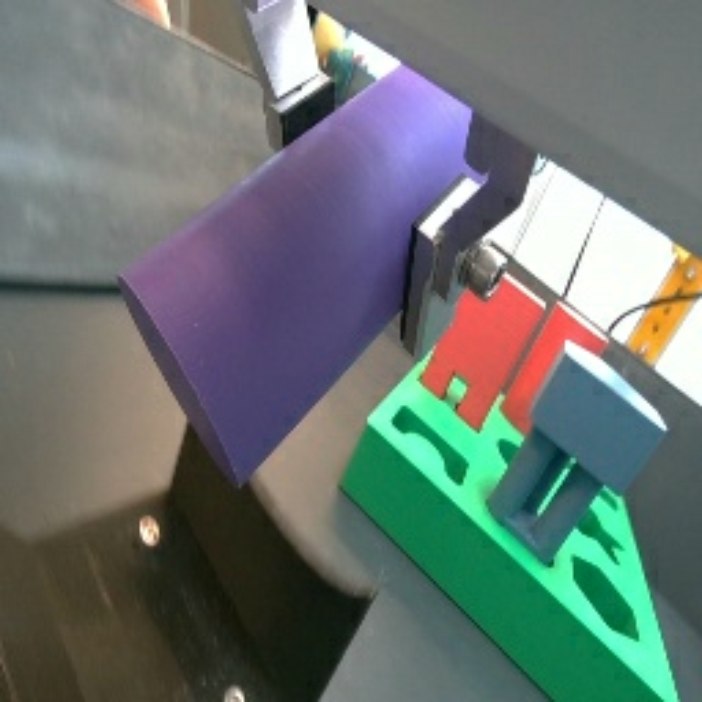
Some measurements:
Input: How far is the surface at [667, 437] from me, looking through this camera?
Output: 459 mm.
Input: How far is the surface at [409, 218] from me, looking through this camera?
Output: 118 mm.
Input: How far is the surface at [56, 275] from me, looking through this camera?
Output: 317 mm.
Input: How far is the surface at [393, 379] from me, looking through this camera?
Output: 504 mm.
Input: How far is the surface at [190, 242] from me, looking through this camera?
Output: 101 mm.
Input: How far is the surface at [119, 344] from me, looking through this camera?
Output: 316 mm.
